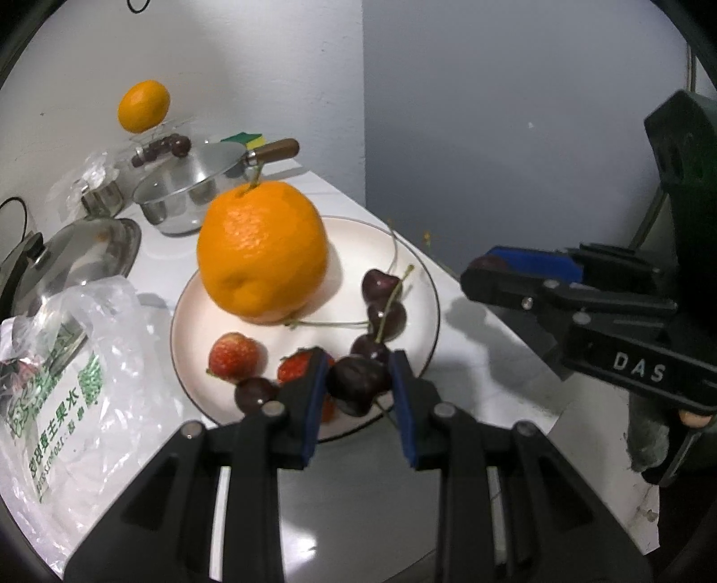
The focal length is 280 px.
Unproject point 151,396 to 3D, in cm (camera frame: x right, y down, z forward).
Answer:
(-12.1, 6.3, 11.9)

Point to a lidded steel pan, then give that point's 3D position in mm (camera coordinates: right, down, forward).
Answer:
[197, 197], at (-175, -101, 254)

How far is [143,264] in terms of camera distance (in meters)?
0.26

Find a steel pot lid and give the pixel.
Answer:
(76, 256)

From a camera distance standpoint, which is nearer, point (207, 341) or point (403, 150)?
point (207, 341)

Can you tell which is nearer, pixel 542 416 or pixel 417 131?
pixel 542 416

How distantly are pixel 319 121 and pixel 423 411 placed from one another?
0.70 meters

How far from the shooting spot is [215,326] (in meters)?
0.19

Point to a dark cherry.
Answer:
(356, 386)

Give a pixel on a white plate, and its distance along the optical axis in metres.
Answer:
(417, 323), 0.177 metres

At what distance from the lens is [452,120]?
1.002 ft

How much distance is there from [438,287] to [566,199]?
0.641 ft

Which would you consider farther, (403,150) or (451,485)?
(403,150)

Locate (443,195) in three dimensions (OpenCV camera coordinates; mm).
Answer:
(135, -146, 396)

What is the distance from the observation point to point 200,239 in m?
0.15

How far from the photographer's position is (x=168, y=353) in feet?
0.60

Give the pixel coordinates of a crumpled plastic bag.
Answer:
(67, 381)

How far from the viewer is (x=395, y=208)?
509 millimetres

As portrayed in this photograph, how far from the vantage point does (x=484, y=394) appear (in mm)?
161

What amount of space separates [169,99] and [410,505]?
56.6 centimetres

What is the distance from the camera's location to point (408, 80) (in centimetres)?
31.7

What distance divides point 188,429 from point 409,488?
125 millimetres
